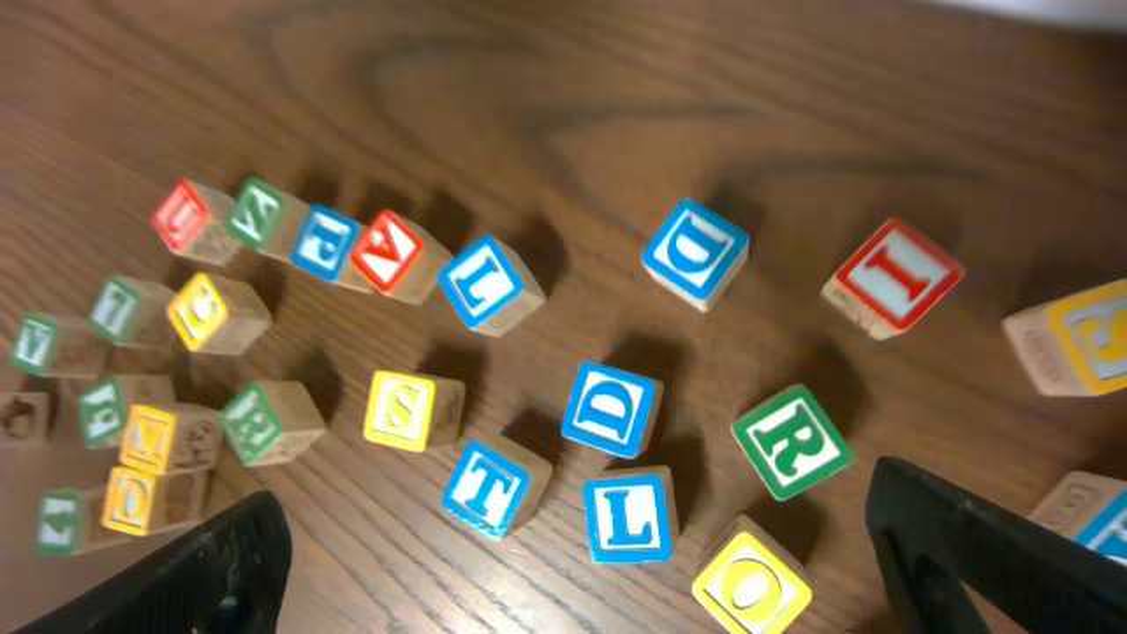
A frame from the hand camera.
Q1. After rotating the frame by 180°, which direction from the yellow cube @ (x=173, y=432), left or right, would you look to find the yellow-faced wooden cube @ (x=412, y=420)?
A1. left

Q2. Starting at the yellow-faced wooden cube @ (x=412, y=420) in the picture, which horizontal direction leads away from the yellow block @ (x=198, y=309), right or left?
A2. right

Q3. Sorting by position in the frame with the highest in the image listed first, which of the yellow-faced wooden cube @ (x=412, y=420) or the yellow block @ (x=198, y=309) comes first?
A3. the yellow block

Q4. With col = 1 - int(2 * x / width), which index would the yellow block @ (x=198, y=309) get, column 1 or column 0?
A4. column 1

Q5. Which way does the yellow cube @ (x=173, y=432) travel if it's shoved outward, away from the photo's middle, left or right?
A5. left

